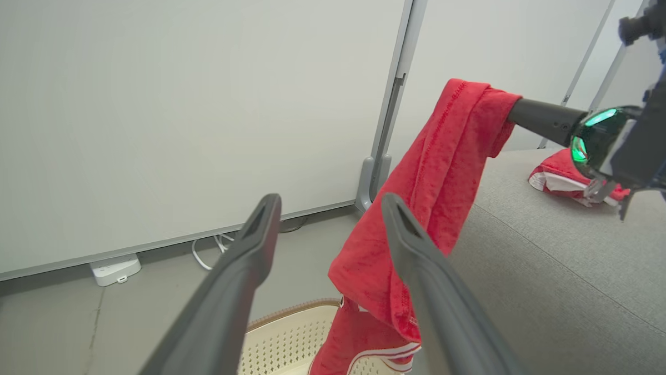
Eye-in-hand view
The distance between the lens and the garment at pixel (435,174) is 8.6 inches.
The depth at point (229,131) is 24.3 inches.
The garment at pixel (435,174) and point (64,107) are 24.0 inches apart.
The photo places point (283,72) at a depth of 24.0 inches.
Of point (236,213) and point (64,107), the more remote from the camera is point (236,213).
